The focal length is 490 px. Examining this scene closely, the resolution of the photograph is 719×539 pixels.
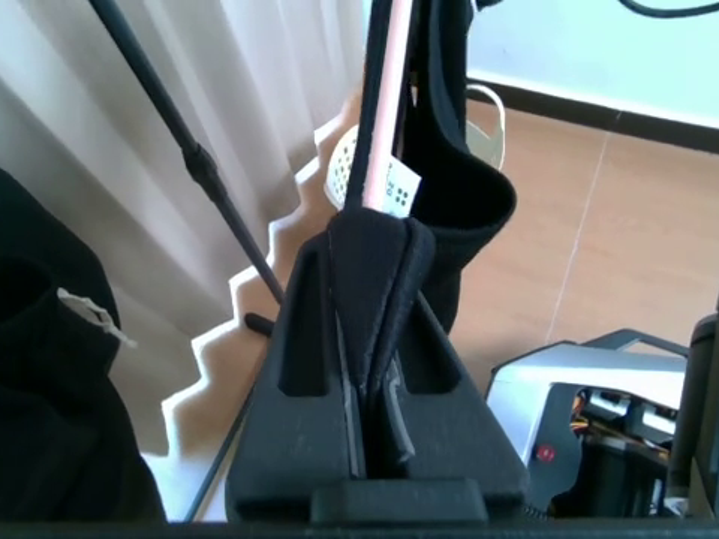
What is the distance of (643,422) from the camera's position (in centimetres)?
97.7

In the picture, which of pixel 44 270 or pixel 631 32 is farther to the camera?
pixel 631 32

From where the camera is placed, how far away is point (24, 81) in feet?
1.845

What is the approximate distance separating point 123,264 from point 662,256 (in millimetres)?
1287

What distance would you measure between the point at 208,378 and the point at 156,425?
0.615ft

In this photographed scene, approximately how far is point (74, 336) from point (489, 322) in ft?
3.489

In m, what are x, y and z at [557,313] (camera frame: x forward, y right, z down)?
(1.276, 0.499, 0.113)

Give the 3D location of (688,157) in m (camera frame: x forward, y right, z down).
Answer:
(1.419, 0.905, -0.309)

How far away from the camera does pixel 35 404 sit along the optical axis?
0.335 metres

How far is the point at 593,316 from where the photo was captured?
1.259 meters

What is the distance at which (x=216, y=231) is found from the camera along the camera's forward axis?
1.079 m

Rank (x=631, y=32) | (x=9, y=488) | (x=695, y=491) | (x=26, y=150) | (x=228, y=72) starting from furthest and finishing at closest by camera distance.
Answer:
(x=631, y=32) → (x=228, y=72) → (x=26, y=150) → (x=695, y=491) → (x=9, y=488)

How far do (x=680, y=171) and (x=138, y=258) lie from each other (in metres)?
1.422

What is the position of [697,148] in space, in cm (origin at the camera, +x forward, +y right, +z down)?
(141.0, 92.2, -33.1)

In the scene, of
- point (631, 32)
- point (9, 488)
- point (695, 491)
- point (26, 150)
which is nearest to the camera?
point (9, 488)

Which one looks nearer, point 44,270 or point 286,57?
point 44,270

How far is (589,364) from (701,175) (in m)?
0.765

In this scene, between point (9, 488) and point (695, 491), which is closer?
point (9, 488)

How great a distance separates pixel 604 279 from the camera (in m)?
1.300

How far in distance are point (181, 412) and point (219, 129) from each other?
76.0 cm

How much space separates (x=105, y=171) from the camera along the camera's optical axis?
0.723 meters

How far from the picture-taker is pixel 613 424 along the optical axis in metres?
0.974

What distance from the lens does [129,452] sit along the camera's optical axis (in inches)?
17.05
